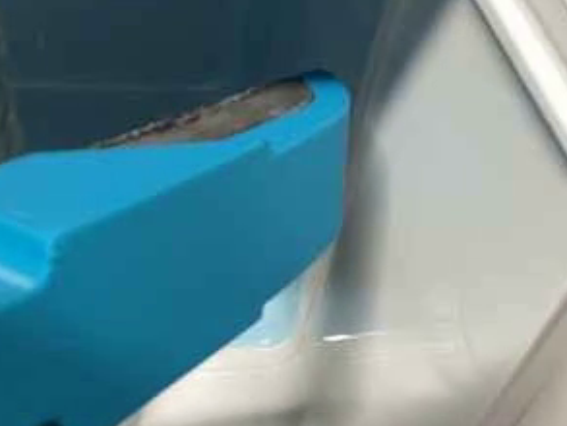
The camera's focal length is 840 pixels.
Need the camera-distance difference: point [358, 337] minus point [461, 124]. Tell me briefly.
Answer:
It's 2.5 in deeper.
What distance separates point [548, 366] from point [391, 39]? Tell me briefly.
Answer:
Roughly 2.9 in in a straight line.
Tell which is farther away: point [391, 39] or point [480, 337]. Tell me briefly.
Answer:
Point [391, 39] is further away.
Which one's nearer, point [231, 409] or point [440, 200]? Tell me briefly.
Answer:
Point [440, 200] sits closer.
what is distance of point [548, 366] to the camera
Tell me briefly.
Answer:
The camera is 5.5 in from point [548, 366].
